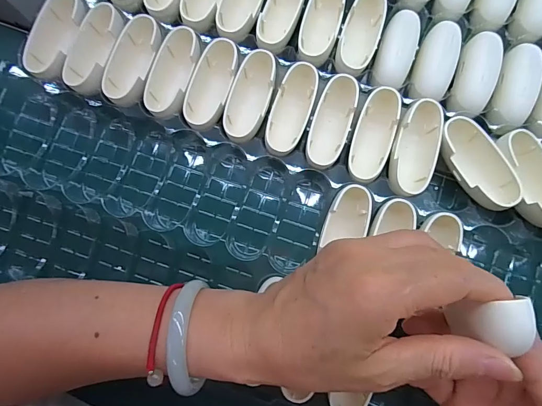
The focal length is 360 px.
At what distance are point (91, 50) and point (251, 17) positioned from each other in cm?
12.7

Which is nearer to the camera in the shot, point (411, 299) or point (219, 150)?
point (411, 299)

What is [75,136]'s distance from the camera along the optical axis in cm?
28.6

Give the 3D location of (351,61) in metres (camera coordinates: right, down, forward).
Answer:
(0.063, -0.111, 0.282)

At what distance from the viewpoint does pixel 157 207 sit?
273 millimetres

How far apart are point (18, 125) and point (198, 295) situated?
208 mm

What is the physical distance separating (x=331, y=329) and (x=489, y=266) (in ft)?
0.557

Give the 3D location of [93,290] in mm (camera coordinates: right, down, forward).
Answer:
(-102, 50, 207)

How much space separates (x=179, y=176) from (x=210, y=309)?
0.122 meters

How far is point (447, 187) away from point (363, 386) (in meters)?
0.171

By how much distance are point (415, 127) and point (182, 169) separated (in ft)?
0.595

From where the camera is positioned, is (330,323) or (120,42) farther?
(120,42)

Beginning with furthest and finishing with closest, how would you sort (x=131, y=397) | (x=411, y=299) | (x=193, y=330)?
(x=131, y=397) > (x=193, y=330) > (x=411, y=299)

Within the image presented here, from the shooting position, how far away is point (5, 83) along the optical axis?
0.892 feet

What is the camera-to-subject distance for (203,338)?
0.596 ft

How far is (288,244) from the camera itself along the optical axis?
0.270 metres

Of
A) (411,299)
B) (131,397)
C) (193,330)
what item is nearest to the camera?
(411,299)

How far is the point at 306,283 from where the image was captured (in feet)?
0.573

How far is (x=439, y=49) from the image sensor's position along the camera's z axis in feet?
0.853

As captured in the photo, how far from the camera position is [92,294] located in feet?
0.663

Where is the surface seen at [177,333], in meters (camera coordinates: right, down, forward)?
(-0.047, 0.066, 0.182)

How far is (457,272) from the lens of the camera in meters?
0.152
